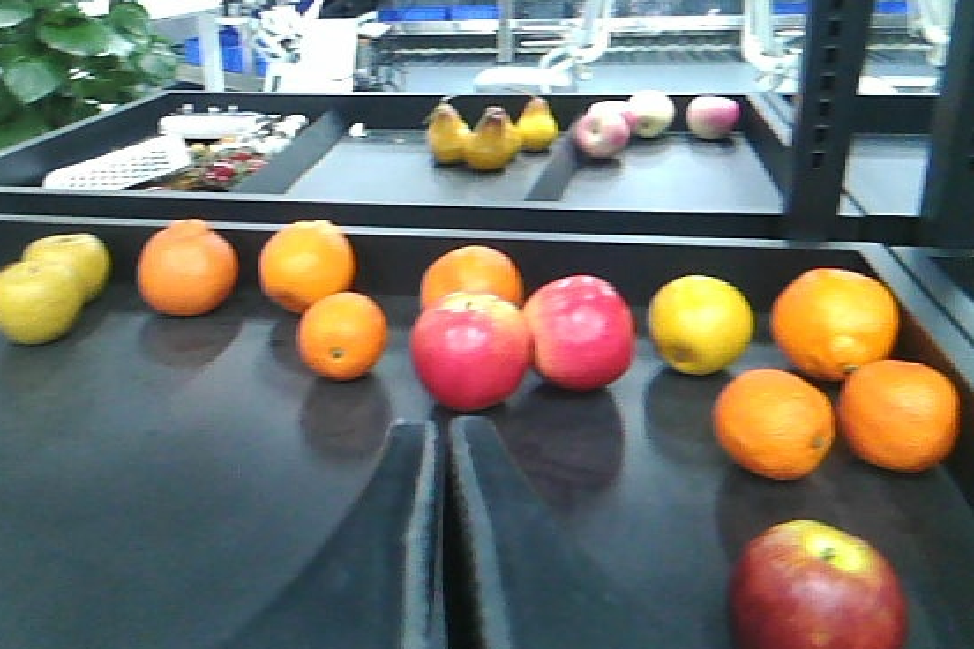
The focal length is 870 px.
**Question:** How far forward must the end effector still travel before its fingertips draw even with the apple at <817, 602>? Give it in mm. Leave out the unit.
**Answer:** 211

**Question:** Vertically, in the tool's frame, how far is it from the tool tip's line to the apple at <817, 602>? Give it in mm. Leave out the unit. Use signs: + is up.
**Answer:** -211

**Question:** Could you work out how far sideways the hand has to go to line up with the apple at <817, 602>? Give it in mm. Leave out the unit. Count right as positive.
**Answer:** 174

